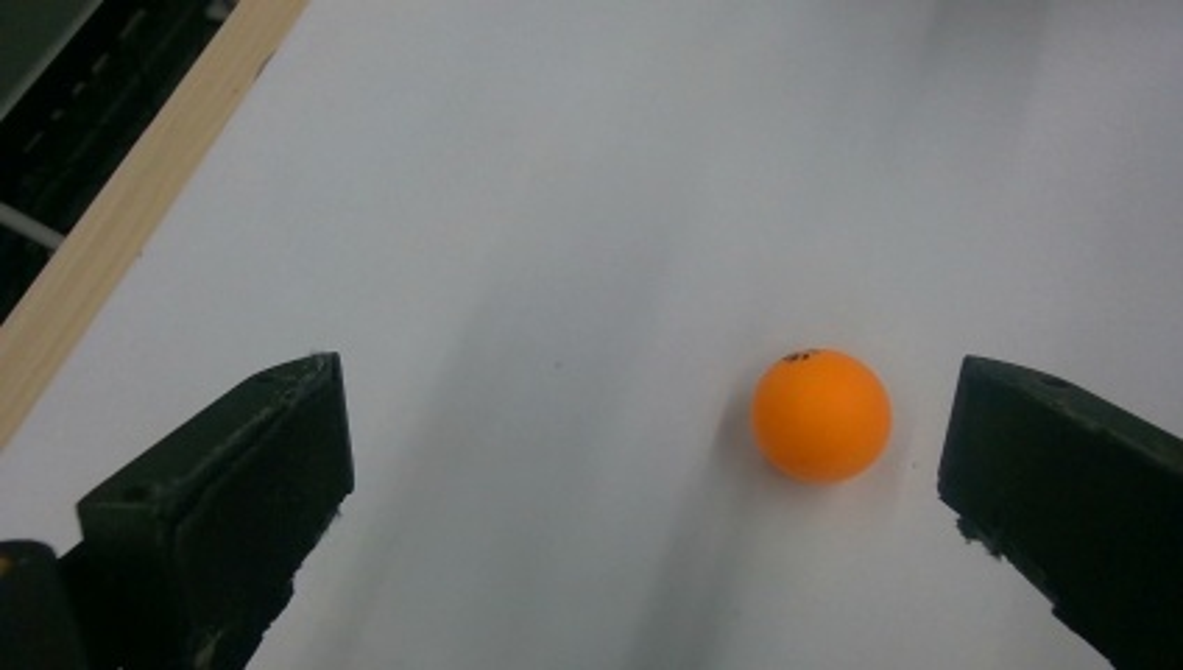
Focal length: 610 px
To grasp the bright orange ball at (x=818, y=400), the gripper must open about 0.04 metres.
